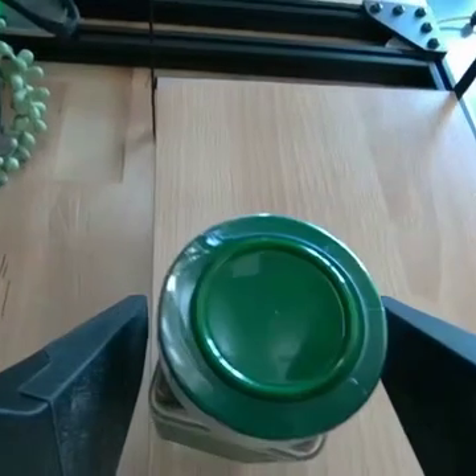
Query: how far away is the green-capped spice jar at (271,312) from the camera in this shot
Result: 8.1 centimetres
